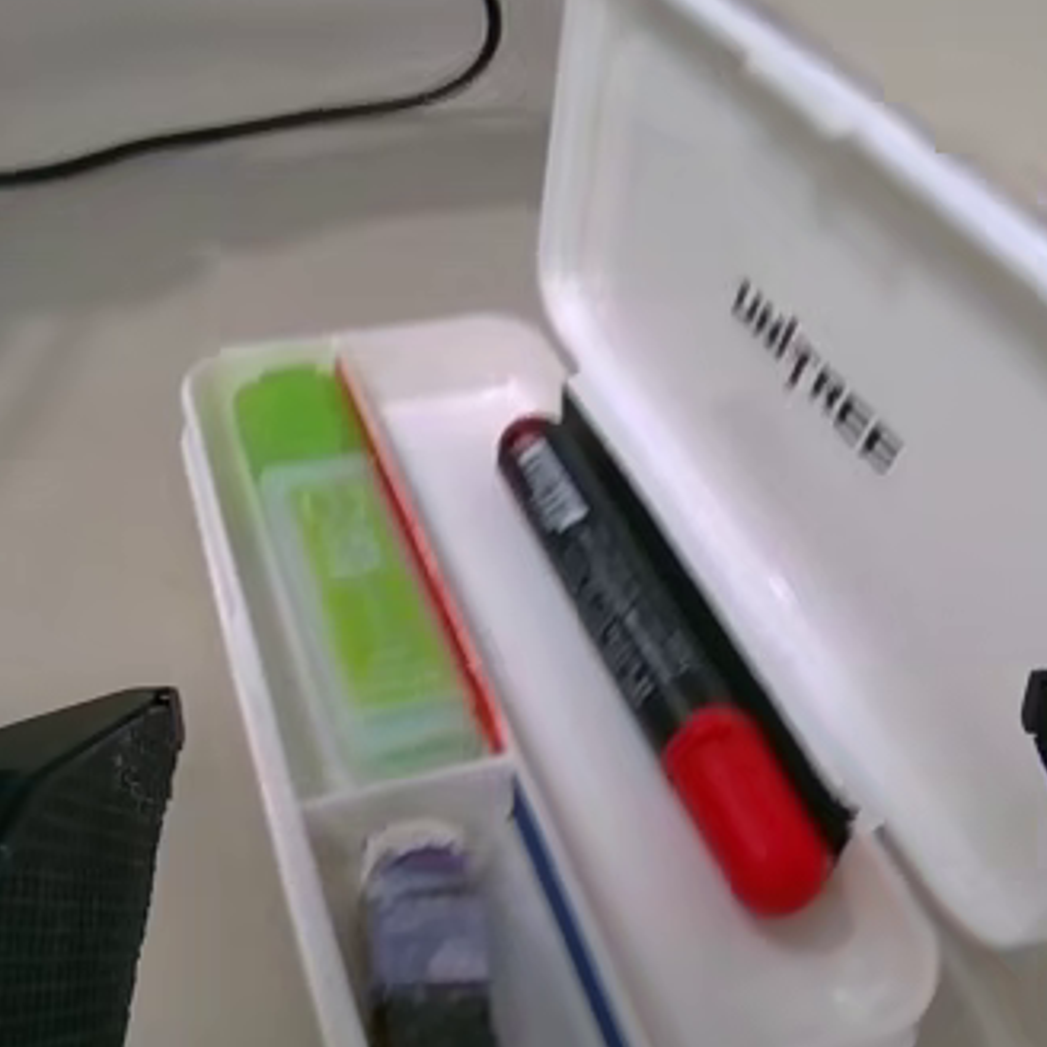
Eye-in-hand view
Query: Set the gripper width for the red marker at pixel x=665, y=643: how wide is it? Reply in plain English.
Result: 1.5 cm
Query: Give me the depth of the green marker at pixel x=346, y=566. Reply in plain English.
Result: 22.5 cm from the camera.
